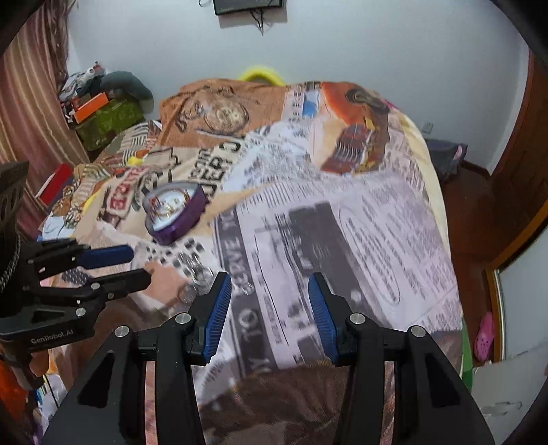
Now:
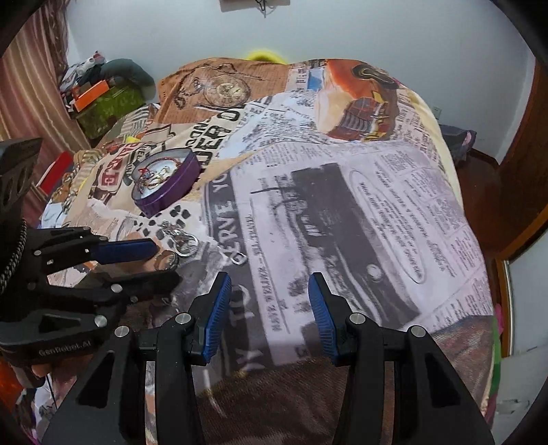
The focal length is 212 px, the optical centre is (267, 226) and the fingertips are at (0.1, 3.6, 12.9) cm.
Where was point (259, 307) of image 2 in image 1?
[265, 327]
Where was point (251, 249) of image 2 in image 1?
[257, 280]
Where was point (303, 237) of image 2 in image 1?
[298, 270]
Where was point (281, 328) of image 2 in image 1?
[282, 341]
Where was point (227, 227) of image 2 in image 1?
[236, 260]
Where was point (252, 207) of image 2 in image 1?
[257, 244]
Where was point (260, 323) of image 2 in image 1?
[267, 339]
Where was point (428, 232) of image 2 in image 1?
[404, 261]
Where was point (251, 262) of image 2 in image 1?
[257, 290]
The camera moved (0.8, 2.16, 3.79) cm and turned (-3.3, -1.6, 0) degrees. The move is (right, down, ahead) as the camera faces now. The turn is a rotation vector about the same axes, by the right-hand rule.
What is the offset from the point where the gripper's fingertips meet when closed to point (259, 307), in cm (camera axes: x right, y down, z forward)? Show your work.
Match in image 1: (265, 327)
Lens distortion: small
Without the rotation = (265, 327) rotated by (3.3, 1.6, 0) degrees = (271, 312)
Parallax in x = 271 - 259 = 12 px
Pixels from centre = 271 - 267 = 4 px
Depth = (focal length × move right - pixels from centre × move ahead) / parallax = (212 × 0.8 - 4 × 3.79) / 12 = (169.6 - 15.16) / 12 = 154.44 / 12 = 12.9 cm
Right of the camera ≈ -0.5 cm
Down from the camera ≈ 5.2 cm
From the fingertips = (right, down, depth) - fingertips = (-0.5, 5.2, 12.9) - (0.1, 3.6, 12.9) = (-0.6, 1.6, 0.0) cm
Is that point where the fingertips would close? maybe
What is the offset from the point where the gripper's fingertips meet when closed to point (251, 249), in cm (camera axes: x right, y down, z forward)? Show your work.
Match in image 1: (257, 280)
Lens distortion: too large to triangulate
Estimated depth ≈ 15.5 cm
Right of the camera = (x - centre x) × depth / focal length = (251 - 267) × 15.5 / 212 = -1.2 cm
Down from the camera = (y - centre y) × depth / focal length = (249 - 226) × 15.5 / 212 = 1.7 cm
From the fingertips = (right, down, depth) - fingertips = (-1.2, 1.7, 15.5) - (0.1, 3.6, 12.9) = (-1.3, -1.9, 2.6) cm
Is that point where the fingertips would close? no
